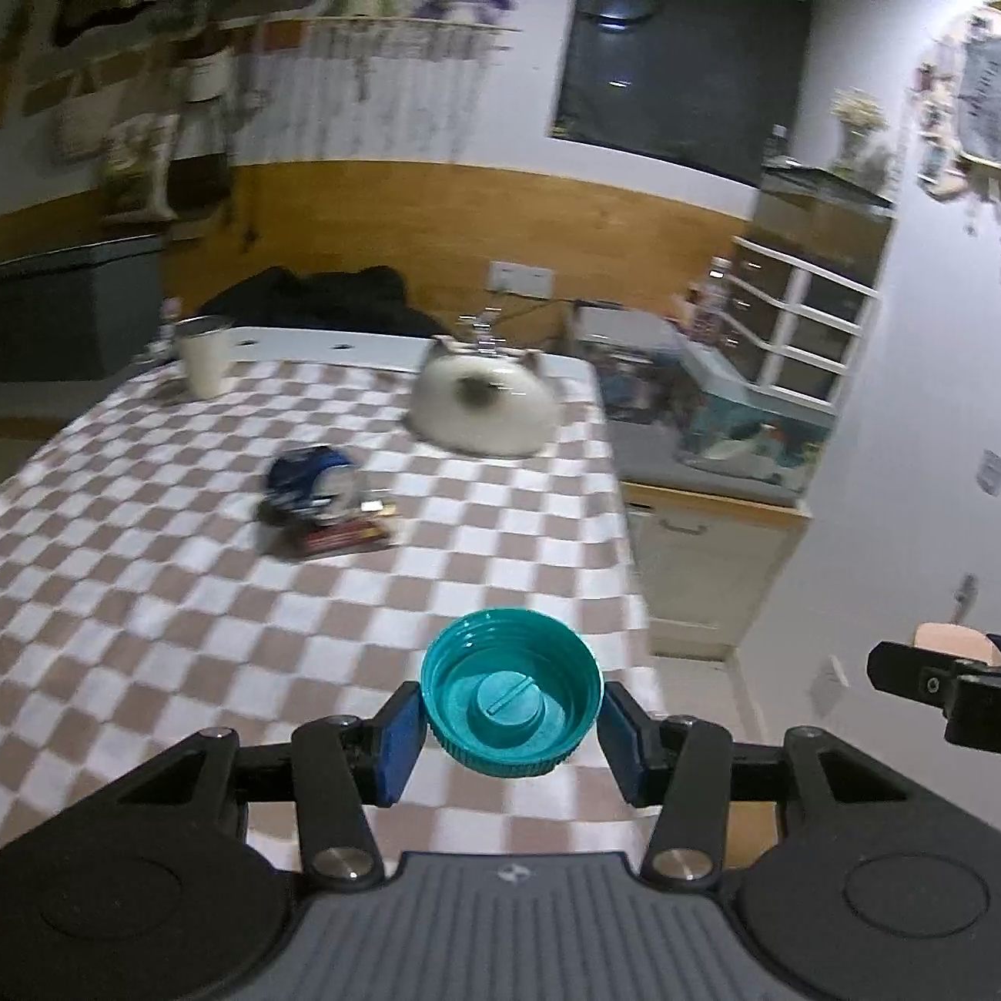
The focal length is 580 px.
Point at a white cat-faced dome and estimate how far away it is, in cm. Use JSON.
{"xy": [480, 411], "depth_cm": 61.4}
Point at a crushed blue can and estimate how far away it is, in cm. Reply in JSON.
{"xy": [309, 480], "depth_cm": 43.9}
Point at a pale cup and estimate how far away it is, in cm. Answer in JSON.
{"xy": [205, 361], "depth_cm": 65.4}
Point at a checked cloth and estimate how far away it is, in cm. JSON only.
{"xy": [128, 601], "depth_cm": 38.7}
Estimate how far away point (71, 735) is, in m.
0.285
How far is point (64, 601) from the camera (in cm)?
37.1
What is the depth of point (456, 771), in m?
0.329
